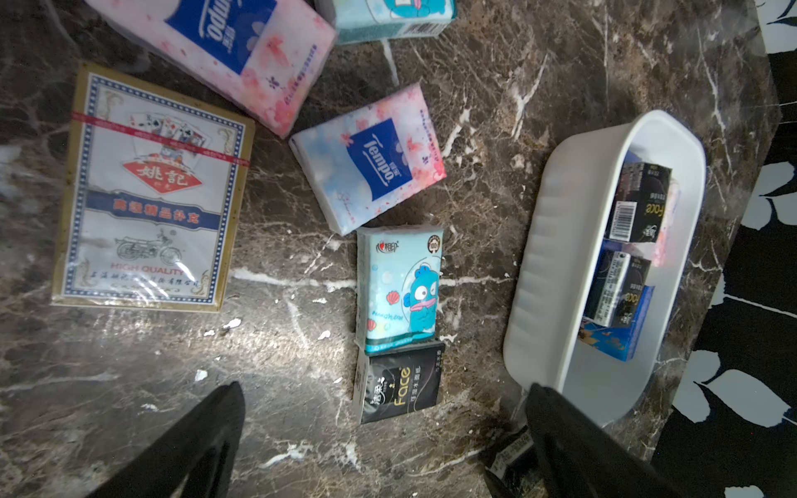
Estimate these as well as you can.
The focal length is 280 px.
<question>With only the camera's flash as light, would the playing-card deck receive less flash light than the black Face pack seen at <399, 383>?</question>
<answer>no</answer>
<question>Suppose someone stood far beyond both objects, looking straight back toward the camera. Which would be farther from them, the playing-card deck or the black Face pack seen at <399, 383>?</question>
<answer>the playing-card deck</answer>
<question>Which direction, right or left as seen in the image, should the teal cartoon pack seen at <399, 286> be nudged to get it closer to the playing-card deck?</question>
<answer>left</answer>
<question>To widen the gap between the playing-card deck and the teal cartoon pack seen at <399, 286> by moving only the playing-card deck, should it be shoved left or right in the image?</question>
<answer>left</answer>
